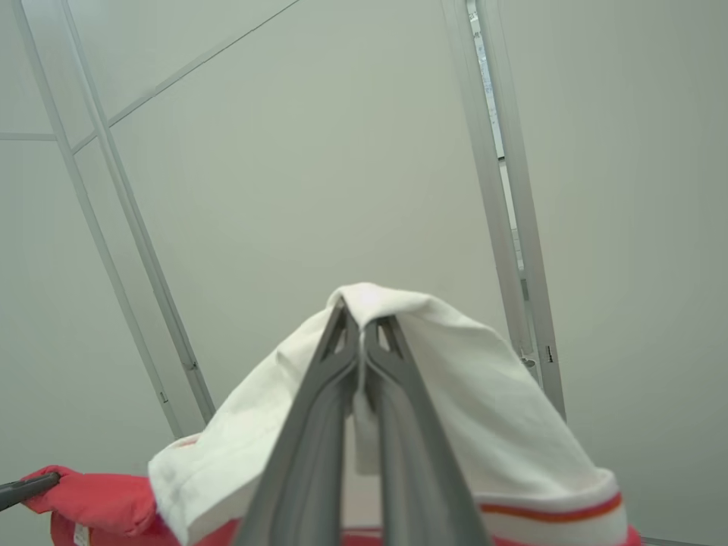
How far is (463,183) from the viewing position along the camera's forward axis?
57.9cm

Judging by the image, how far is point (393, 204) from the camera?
0.631 m

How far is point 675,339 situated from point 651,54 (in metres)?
0.374

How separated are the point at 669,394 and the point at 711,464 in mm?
127

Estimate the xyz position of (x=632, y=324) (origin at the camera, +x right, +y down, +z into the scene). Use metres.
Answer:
(0.381, 0.073, 0.540)

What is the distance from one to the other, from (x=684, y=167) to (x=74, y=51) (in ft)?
3.936

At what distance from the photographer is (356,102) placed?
60.9cm

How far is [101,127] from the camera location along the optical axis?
2.779 ft

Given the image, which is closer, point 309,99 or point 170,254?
point 309,99

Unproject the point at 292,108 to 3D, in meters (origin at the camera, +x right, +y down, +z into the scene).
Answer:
(-0.129, -0.293, 0.654)

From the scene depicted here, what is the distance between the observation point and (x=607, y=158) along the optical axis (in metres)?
0.496

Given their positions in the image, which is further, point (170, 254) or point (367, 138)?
point (170, 254)

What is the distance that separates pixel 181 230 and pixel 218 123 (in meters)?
0.265

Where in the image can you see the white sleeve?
(440, 379)

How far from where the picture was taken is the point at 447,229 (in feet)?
1.994

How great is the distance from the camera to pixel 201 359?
93.4 cm

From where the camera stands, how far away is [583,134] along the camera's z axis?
500 mm
